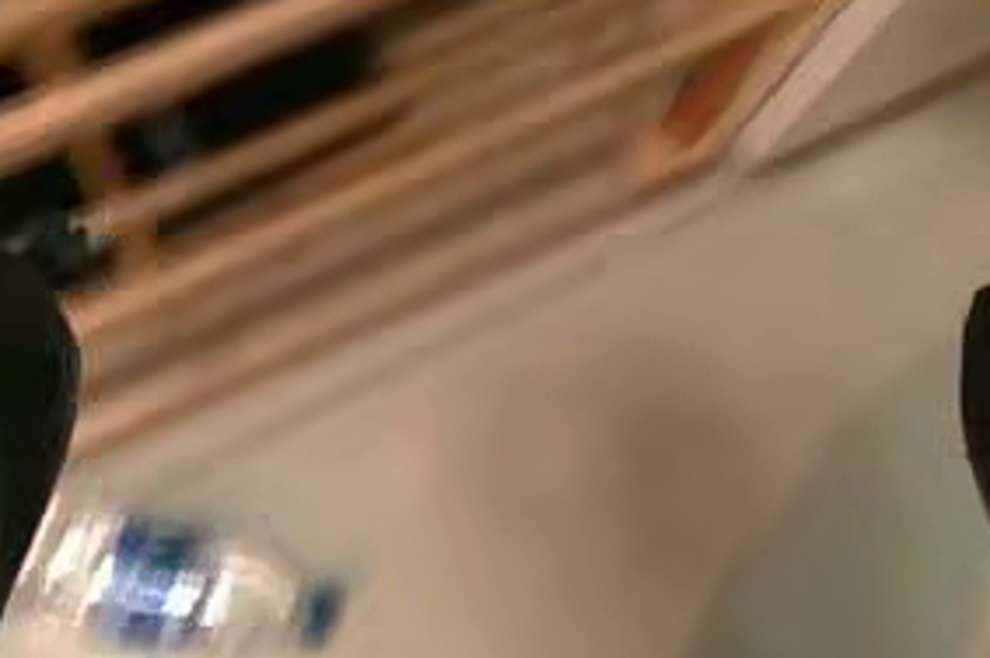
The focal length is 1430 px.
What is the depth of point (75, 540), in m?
0.75
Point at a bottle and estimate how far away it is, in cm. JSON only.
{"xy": [127, 579], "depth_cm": 74.3}
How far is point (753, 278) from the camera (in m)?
0.82
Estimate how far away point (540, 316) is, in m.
0.81
